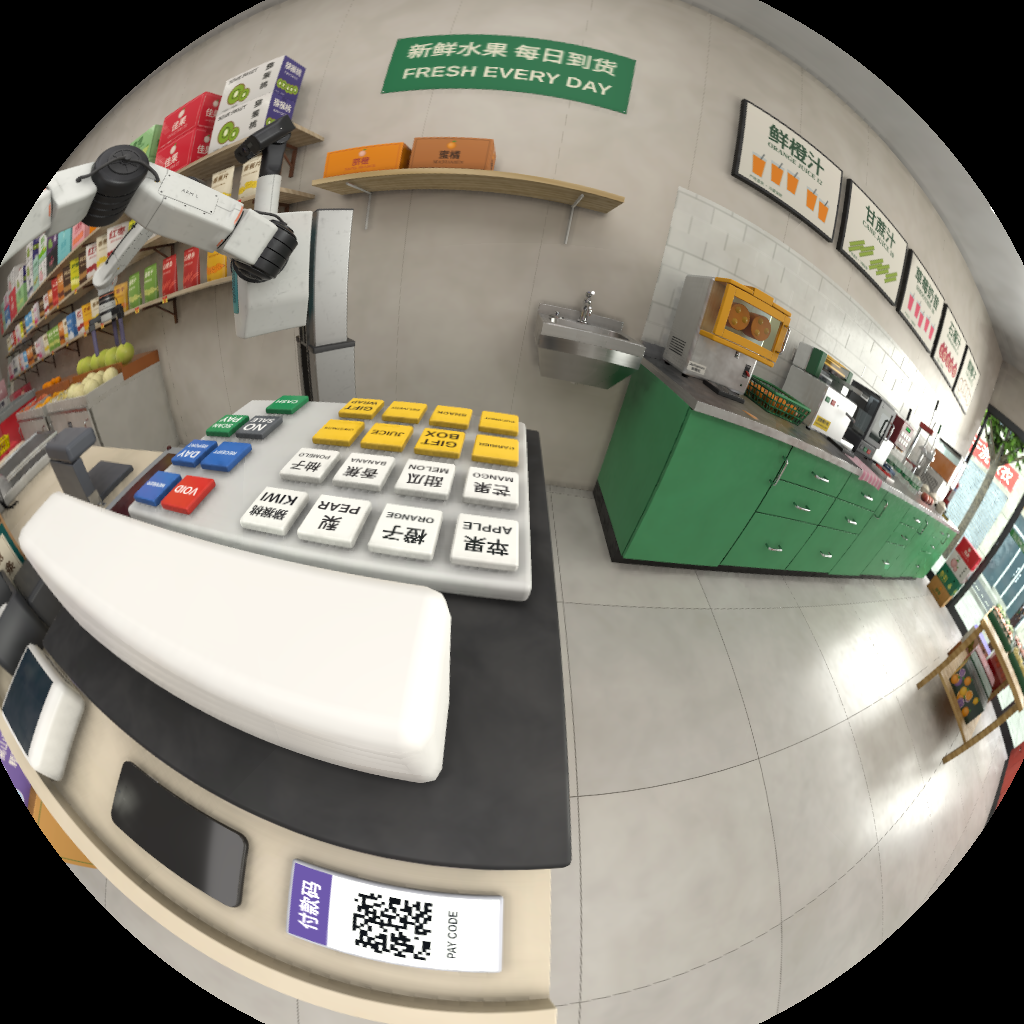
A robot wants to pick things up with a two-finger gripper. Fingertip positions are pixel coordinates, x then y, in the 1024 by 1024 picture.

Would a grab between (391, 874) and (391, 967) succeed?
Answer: Yes

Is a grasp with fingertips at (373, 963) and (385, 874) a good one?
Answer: Yes

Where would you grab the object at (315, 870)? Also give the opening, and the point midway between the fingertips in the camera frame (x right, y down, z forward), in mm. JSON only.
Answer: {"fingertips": [[388, 969], [393, 873]], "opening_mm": 90, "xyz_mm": [-82, 278, 96]}

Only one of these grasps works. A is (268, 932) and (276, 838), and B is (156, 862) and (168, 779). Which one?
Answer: B

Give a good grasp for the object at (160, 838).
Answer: [[167, 873], [184, 788]]

